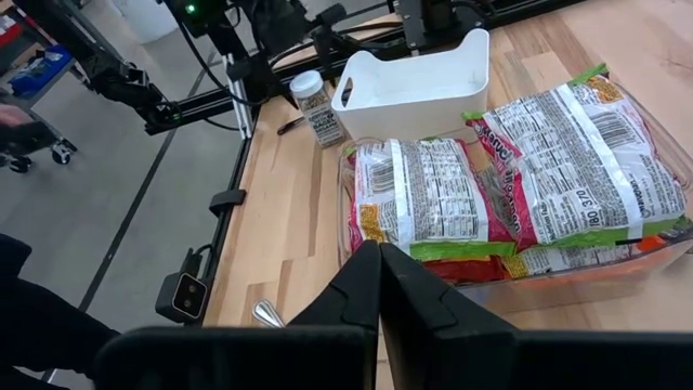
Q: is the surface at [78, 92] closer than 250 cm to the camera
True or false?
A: False.
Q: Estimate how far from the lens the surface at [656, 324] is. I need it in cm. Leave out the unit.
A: 27.4
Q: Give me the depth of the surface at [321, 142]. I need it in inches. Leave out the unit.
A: 21.0
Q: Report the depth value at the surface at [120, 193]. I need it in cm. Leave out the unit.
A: 236.5
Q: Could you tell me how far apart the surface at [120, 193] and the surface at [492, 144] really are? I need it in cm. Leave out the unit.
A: 266.0
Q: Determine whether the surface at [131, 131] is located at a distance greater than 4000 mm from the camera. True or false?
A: False.
